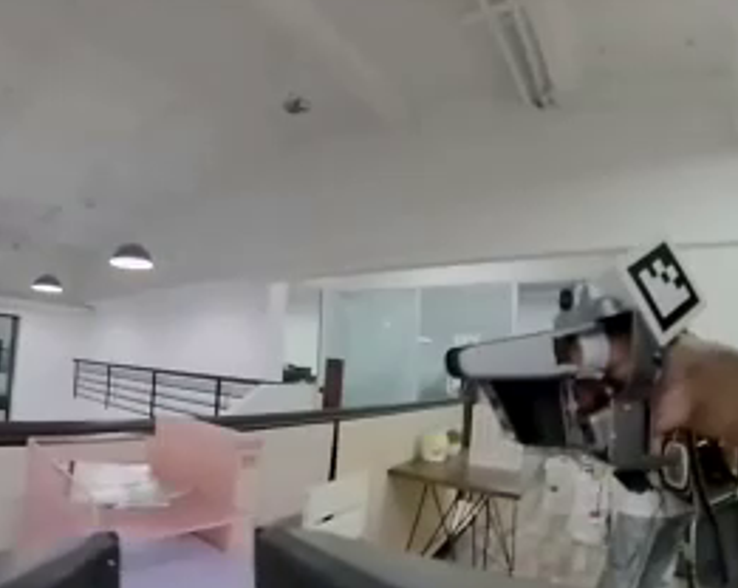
Find the depth of the surface at (x=165, y=309).
[A] 5.58m
[B] 2.73m
A

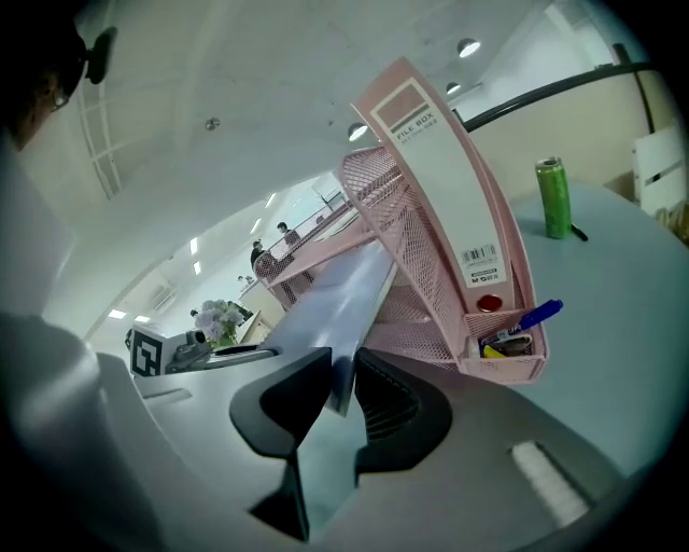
Find the depth of the pink file box at pixel (x=452, y=193).
[A] 0.29m
[B] 0.11m
[C] 0.18m
[D] 0.07m
B

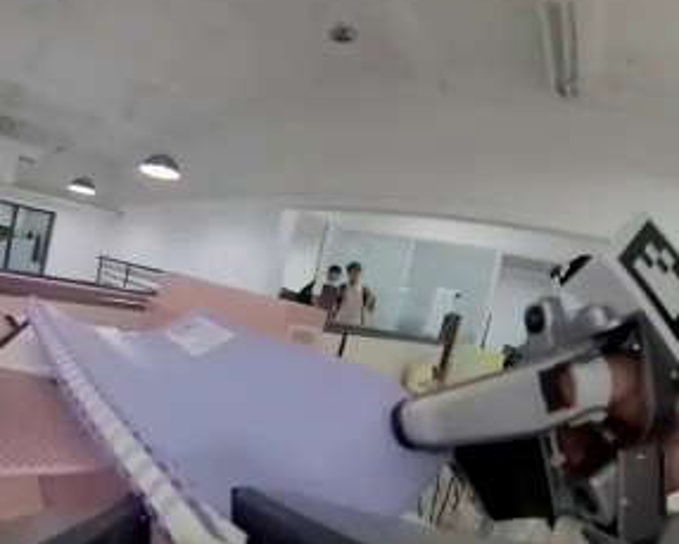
Find the depth of the organizer at pixel (x=17, y=431).
[A] 0.11m
[B] 0.05m
[C] 0.23m
A

